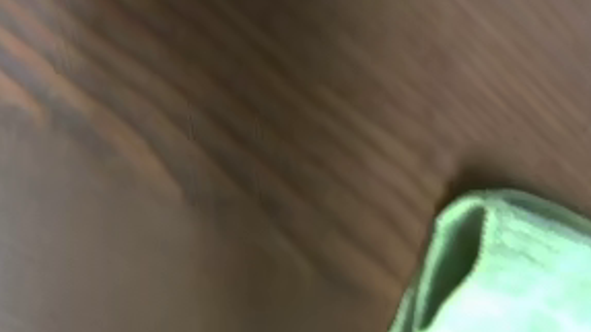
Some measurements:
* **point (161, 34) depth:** 9.7 inches
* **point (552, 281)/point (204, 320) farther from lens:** point (552, 281)
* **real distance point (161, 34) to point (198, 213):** 2.8 inches
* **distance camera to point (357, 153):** 11.6 inches
